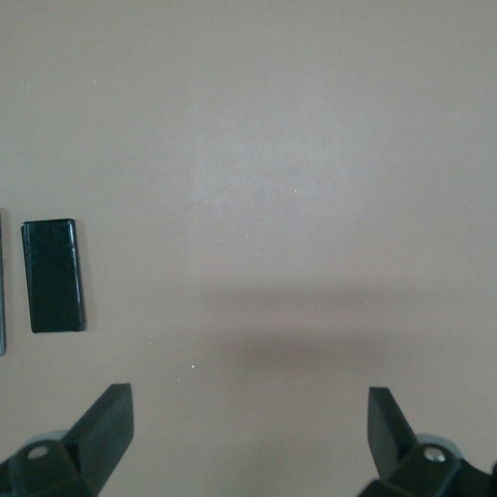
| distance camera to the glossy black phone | 552 mm |
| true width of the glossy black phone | 76 mm |
